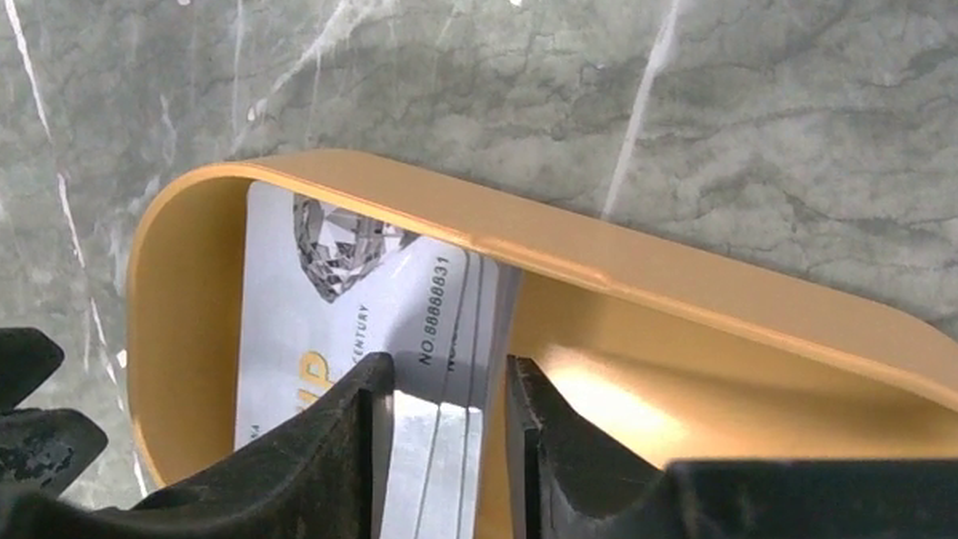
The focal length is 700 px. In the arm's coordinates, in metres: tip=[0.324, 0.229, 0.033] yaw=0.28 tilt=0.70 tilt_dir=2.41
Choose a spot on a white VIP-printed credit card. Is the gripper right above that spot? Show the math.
White VIP-printed credit card: at (359, 290)
Going straight down, the gripper lands at: (451, 374)
Error right in the picture ≈ -0.020 m
Error up in the picture ≈ 0.017 m
Picture right, in the arm's axes = (cos(yaw), sin(yaw)) = (cos(0.28), sin(0.28)) = (0.961, 0.276)
Picture up, in the arm's axes = (-sin(yaw), cos(yaw)) = (-0.276, 0.961)
Move = error right * picture right + error up * picture up = -0.020 * (0.961, 0.276) + 0.017 * (-0.276, 0.961) = (-0.024, 0.011) m
New position = tip + move = (0.324, 0.229) + (-0.024, 0.011) = (0.300, 0.240) m
Distance to move = sqrt((-0.024)^2 + 0.011^2) = 0.026 m
Lined up (within 0.02 m)? 0.026 >= 0.02, so no
